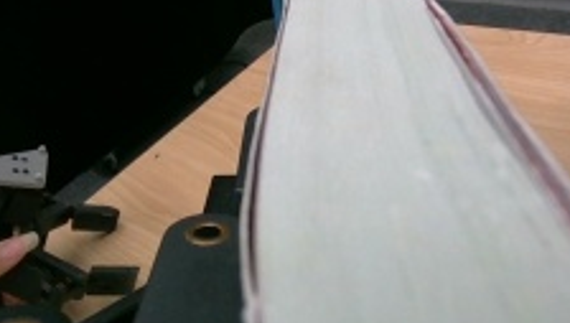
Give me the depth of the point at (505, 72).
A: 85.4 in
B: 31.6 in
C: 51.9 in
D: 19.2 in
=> D
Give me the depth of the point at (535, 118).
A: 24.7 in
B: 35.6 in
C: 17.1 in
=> C
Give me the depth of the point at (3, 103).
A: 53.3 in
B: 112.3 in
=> A
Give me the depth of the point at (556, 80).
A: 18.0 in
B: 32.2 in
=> A
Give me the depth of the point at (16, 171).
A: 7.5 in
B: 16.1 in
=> B
